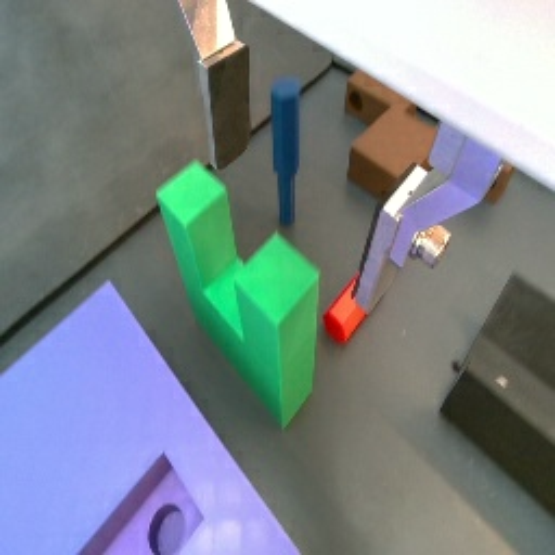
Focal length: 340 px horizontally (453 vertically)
### From the camera, how far is the blue rod near (282, 146)? Use inches. Tell me briefly.
Approximately 10.3 inches.

### depth of the point at (233, 18)
Use inches. Tell me briefly.
About 14.5 inches.

### Can you tell how far the brown block near (393, 146) is from the camera? Use inches. Tell me briefly.
Looks like 12.5 inches.

### Who's farther from the camera here, the point at (525, 484) or the point at (263, 536)? Answer in a sentence.
I think the point at (525, 484).

### From the camera's point of view, is the point at (421, 337) more than 6 inches away?
yes

### Tell me the distance from the viewpoint to the point at (133, 146). Use inches. Answer in a sentence.
The camera is 12.5 inches from the point at (133, 146).

